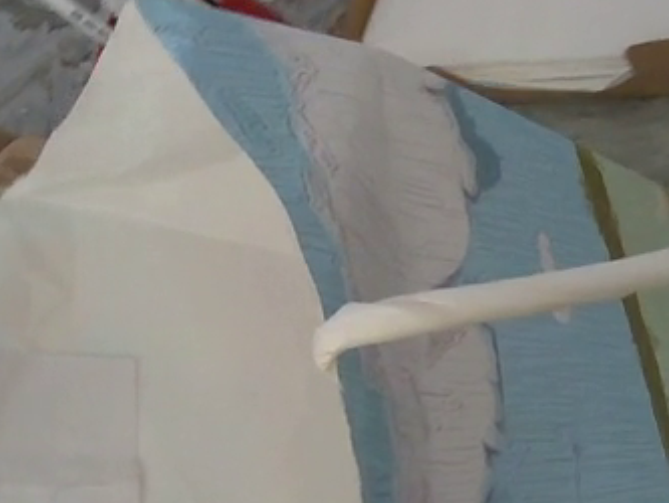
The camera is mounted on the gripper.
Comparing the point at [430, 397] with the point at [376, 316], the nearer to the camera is the point at [376, 316].
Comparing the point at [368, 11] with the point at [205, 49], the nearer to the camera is the point at [205, 49].
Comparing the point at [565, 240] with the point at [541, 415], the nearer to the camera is the point at [541, 415].
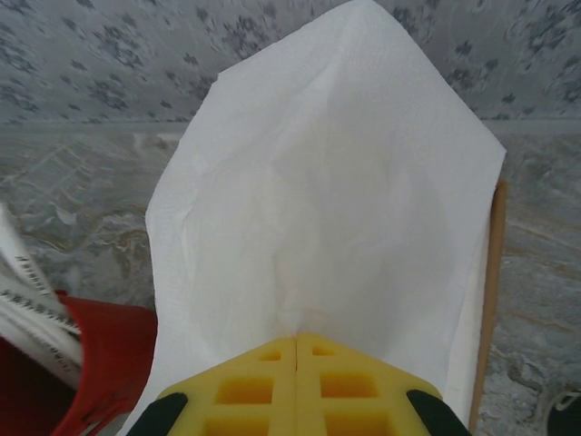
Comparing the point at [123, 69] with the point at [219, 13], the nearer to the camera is the point at [219, 13].
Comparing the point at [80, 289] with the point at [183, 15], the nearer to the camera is the point at [183, 15].
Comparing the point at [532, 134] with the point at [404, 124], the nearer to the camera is the point at [404, 124].
